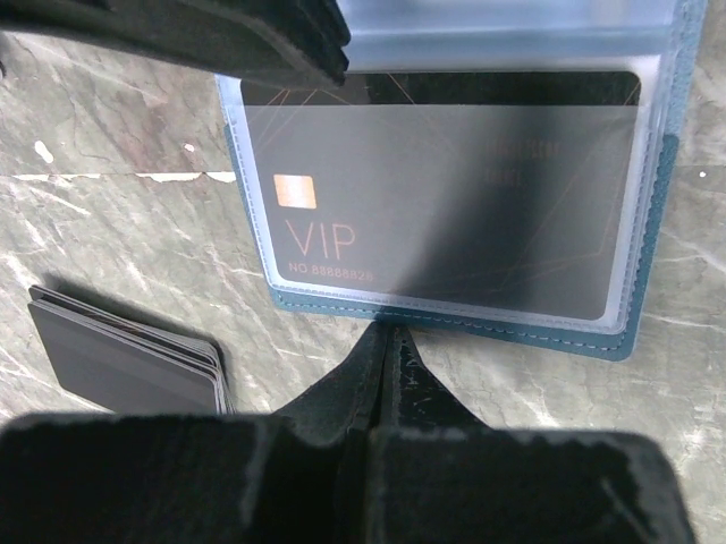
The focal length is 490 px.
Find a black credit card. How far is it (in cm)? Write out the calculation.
Location: (444, 176)
Edges: (262, 195), (623, 195)
Apparent size = 623 - 262 = 361 px
Physical size ≈ 8.6 cm
Distance from the camera = focal length * physical size / apparent size = 490 * 8.6 / 361 = 11.7 cm
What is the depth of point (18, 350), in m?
0.24
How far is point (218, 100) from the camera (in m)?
0.13
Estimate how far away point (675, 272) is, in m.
0.11
